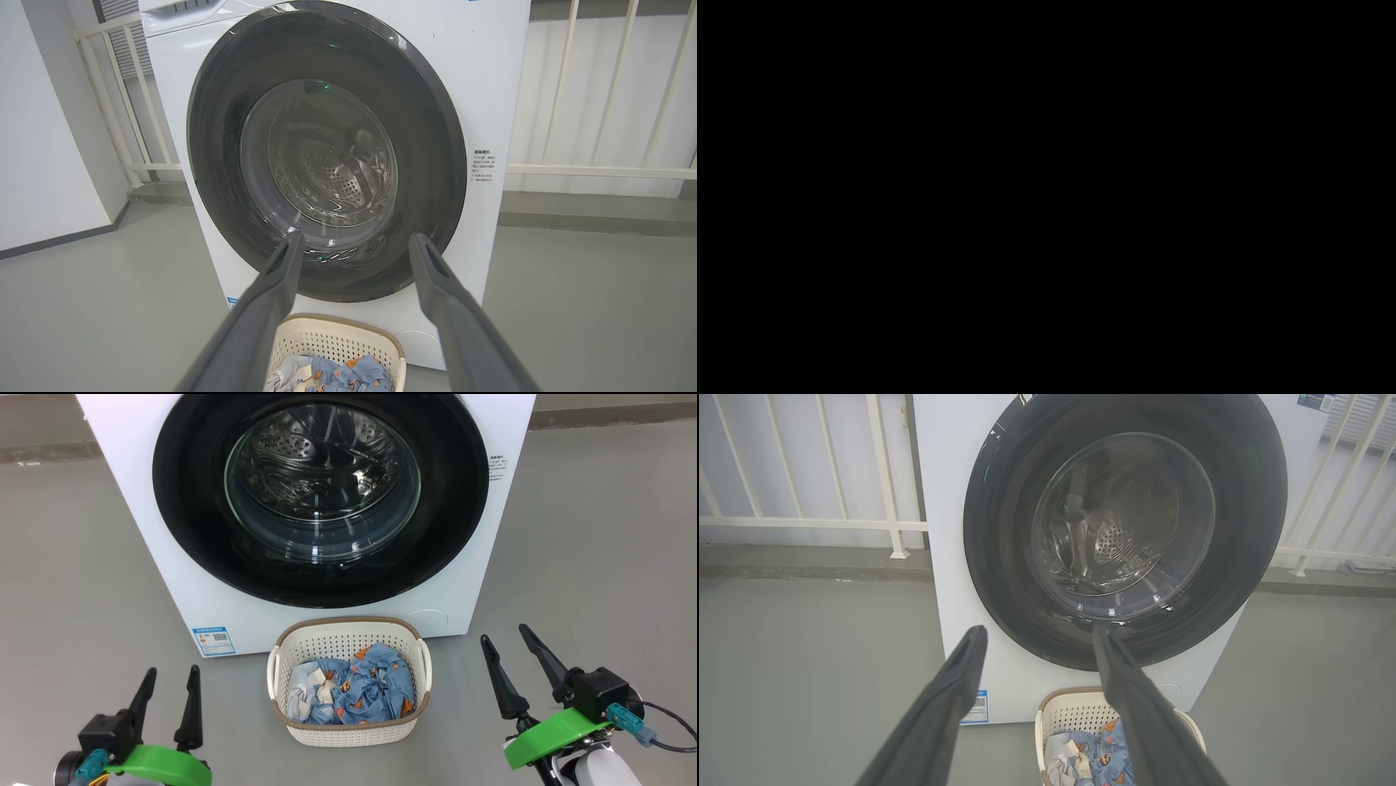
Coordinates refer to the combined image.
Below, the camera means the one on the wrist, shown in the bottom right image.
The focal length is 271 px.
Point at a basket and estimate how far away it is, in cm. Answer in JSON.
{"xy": [1064, 720], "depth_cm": 57.2}
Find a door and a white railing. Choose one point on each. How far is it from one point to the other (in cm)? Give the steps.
Door: pixel (1004, 558), depth ~ 39.8 cm
White railing: pixel (808, 522), depth ~ 103.9 cm
Difference in the image plane ~ 91.0 cm
Depth difference = 103.9 - 39.8 = 64.1 cm
Straight-line distance = sqrt(difference in the image plane**2 + depth difference**2) = sqrt(91.0**2 + 64.1**2) = 111.3 cm
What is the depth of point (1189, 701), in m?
0.65
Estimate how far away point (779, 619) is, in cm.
88.3
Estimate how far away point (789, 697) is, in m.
0.62
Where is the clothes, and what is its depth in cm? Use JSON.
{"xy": [1102, 754], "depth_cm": 52.7}
